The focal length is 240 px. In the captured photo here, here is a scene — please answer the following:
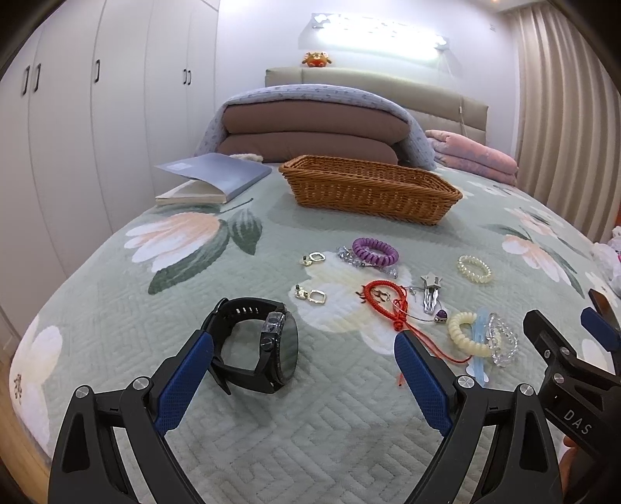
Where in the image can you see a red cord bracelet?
(382, 297)

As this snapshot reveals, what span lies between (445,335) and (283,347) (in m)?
0.130

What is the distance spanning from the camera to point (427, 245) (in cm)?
28.3

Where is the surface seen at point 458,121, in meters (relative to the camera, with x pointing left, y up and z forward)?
(-1.234, 1.169, 1.391)

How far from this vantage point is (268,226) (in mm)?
313

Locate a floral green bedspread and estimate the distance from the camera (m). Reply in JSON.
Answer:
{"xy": [272, 427], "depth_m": 0.111}

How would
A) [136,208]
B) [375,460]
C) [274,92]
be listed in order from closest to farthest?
[375,460] < [274,92] < [136,208]

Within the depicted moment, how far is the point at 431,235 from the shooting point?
0.311m

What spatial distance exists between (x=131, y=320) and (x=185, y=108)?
1738 millimetres

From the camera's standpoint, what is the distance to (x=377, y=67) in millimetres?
1380

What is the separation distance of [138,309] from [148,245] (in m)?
0.126

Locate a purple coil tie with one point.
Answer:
[375, 252]

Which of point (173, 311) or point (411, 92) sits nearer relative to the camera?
point (173, 311)

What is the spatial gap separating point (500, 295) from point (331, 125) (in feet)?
2.236

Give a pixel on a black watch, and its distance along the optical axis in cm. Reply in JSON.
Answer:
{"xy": [268, 349], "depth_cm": 11.4}

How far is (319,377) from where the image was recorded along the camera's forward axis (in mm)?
139

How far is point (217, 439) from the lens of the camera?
3.98 inches

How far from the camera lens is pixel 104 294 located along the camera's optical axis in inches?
7.31

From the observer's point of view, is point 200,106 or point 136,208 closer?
point 136,208

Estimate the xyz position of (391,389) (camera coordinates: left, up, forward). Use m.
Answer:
(-0.054, -0.078, 0.130)

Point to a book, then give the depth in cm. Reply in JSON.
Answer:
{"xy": [217, 176], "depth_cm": 41.9}

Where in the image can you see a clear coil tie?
[474, 269]

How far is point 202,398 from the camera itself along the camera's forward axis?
0.397 ft
